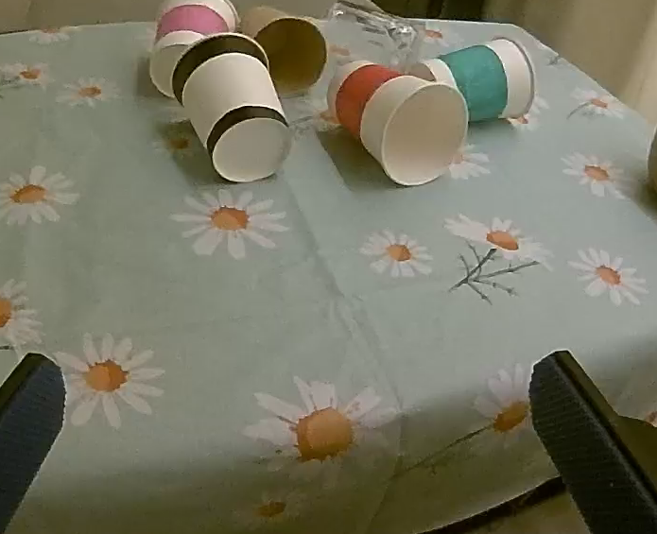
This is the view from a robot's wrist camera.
The spot at <578, 11> and the spot at <224, 355>: which is further from the camera?
Answer:
spot at <578, 11>
The spot at <132, 170> and the spot at <544, 322>: which is further from the camera?
Answer:
spot at <132, 170>
The spot at <345, 187> and the spot at <492, 350>: which is further from the camera?
Answer:
spot at <345, 187>
So how far is the spot at <132, 170> from the spot at <492, 350>? (Unit: meters) Number only.
Answer:
0.254
